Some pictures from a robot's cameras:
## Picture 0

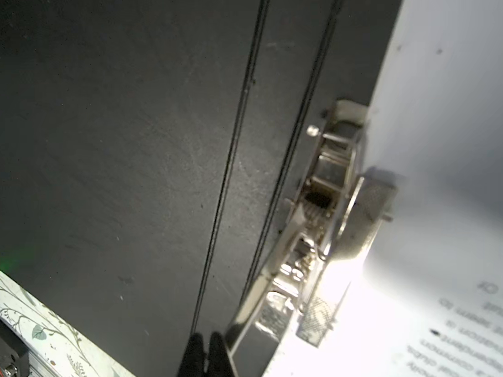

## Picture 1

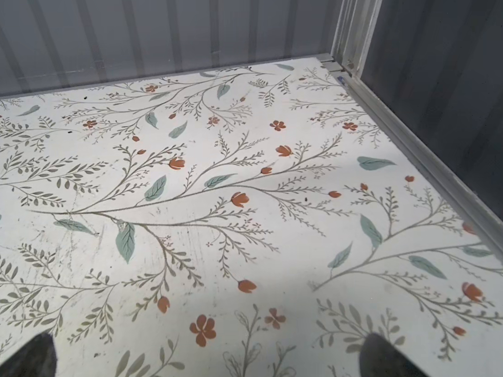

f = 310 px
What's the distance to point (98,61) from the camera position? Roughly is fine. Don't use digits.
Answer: Forty-one centimetres
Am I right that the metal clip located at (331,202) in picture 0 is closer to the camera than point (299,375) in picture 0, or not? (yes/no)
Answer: Yes
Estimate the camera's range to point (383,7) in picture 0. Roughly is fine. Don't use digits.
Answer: Eight centimetres
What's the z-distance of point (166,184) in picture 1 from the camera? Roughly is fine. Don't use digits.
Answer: Twenty-seven centimetres
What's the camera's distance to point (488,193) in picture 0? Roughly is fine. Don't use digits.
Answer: Nine centimetres
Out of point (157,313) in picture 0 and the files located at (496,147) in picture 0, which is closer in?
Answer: The files located at (496,147) in picture 0
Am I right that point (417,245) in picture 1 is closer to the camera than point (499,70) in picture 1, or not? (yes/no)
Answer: Yes
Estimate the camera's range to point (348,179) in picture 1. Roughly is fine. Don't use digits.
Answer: Twenty-nine centimetres
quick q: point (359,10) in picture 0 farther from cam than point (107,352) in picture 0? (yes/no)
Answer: No
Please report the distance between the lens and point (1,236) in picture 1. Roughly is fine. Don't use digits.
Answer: Twenty-three centimetres
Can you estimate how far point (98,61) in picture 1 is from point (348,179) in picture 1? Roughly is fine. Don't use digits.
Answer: Thirty-six centimetres
